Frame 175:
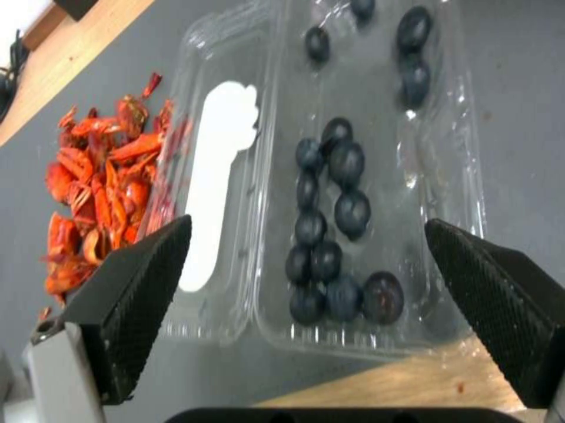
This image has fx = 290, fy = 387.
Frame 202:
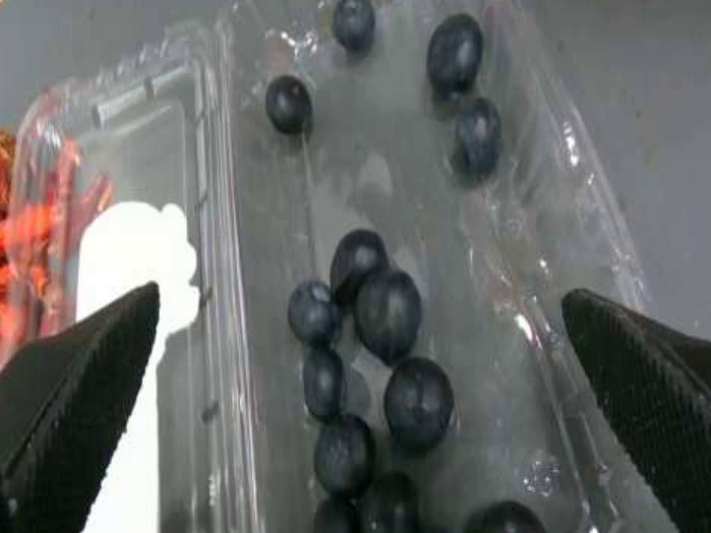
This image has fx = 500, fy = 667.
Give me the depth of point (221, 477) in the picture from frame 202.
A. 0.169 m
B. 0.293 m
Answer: A. 0.169 m
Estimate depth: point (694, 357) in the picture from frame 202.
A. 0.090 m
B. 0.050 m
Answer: A. 0.090 m
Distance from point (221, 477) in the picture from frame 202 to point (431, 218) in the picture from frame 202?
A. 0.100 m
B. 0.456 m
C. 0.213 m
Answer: A. 0.100 m
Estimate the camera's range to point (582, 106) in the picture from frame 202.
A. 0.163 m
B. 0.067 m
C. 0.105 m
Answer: A. 0.163 m
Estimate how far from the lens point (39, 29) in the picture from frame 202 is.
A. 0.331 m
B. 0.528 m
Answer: A. 0.331 m
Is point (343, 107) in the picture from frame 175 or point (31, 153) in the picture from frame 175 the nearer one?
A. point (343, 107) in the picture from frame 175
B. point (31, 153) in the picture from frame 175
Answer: A. point (343, 107) in the picture from frame 175
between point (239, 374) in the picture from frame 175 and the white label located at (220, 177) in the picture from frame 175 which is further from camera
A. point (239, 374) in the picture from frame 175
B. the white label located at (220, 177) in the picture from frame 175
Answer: B. the white label located at (220, 177) in the picture from frame 175
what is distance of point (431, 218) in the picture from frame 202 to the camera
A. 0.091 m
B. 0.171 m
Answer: B. 0.171 m
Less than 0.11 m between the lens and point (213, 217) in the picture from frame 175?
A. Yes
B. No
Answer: B. No
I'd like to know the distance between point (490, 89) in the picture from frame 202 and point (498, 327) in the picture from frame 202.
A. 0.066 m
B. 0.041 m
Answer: A. 0.066 m
